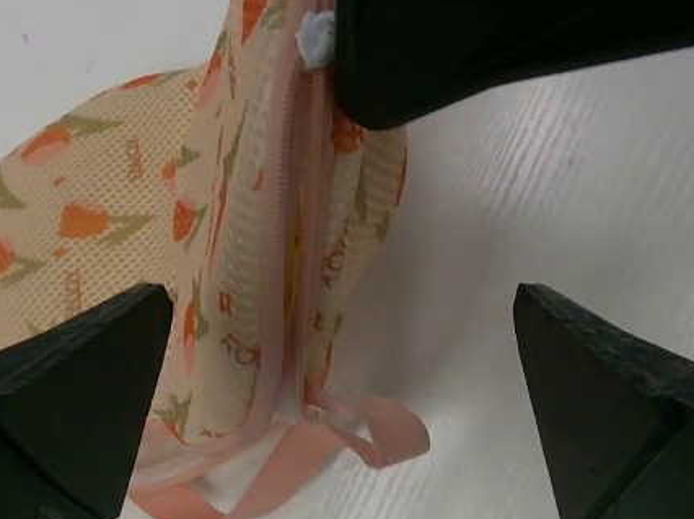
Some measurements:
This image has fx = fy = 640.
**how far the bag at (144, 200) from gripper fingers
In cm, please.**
15.4

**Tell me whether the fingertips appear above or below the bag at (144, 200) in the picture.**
below

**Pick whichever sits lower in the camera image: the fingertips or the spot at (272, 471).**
the spot at (272, 471)

